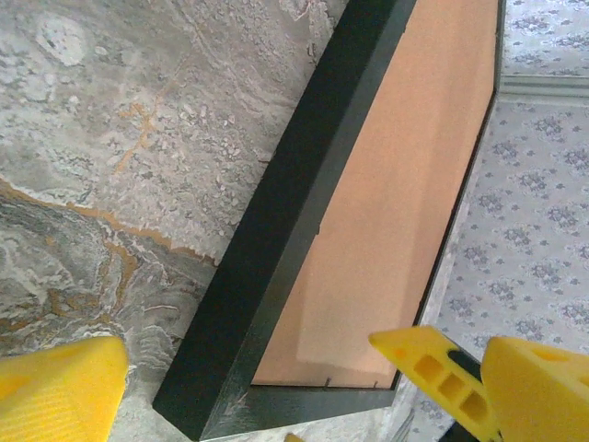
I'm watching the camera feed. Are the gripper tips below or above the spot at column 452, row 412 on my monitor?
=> In the image, the gripper tips are above the spot at column 452, row 412.
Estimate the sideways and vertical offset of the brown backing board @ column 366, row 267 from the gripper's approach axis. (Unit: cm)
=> Move the gripper 4.2 cm right and 5.8 cm down.
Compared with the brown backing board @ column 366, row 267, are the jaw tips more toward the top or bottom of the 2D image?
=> The jaw tips are nearer the bottom of the 2D image than the brown backing board @ column 366, row 267.
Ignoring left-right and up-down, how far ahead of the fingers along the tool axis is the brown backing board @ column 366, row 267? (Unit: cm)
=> 13.4 cm.
